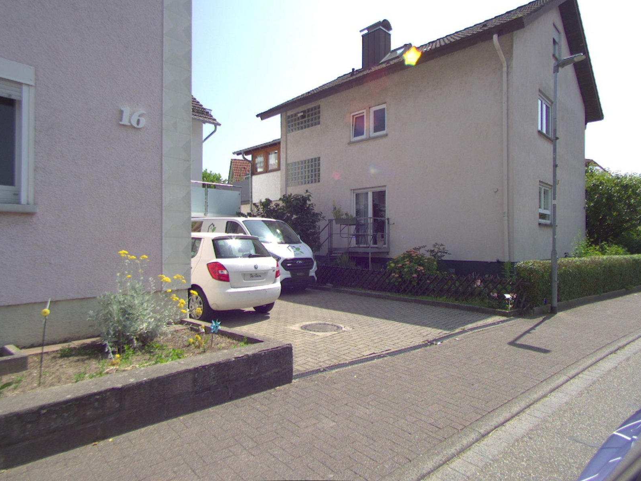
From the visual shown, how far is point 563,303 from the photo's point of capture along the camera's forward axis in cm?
847

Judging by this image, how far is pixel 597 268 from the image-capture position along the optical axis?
9668 mm

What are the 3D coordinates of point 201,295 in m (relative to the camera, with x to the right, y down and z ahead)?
(-1.97, 0.87, 6.50)

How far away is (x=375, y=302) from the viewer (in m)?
8.97

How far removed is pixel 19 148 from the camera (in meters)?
3.91

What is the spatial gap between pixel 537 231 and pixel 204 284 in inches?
390

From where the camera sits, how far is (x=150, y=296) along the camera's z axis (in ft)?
15.6

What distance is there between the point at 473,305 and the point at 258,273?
173 inches

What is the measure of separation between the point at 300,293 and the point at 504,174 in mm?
6284

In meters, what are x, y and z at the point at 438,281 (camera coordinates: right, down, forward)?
(3.29, 1.09, 11.22)

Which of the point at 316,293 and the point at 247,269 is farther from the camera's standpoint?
the point at 316,293

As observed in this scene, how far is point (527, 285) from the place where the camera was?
806 cm

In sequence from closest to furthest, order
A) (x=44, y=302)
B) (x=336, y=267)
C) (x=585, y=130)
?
(x=44, y=302) → (x=336, y=267) → (x=585, y=130)

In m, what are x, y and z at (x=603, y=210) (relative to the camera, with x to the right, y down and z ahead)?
(12.17, -1.25, 17.58)

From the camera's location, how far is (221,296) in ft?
20.7

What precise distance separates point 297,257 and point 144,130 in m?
5.50

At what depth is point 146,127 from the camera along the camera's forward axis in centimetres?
486

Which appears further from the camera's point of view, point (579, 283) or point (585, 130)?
point (585, 130)

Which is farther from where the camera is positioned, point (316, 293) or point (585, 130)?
point (585, 130)

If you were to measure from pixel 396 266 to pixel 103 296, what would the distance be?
7165mm

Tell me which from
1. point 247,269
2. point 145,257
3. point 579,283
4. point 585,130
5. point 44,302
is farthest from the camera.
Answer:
point 585,130

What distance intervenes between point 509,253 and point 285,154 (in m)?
9.92

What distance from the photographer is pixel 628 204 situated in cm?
1809
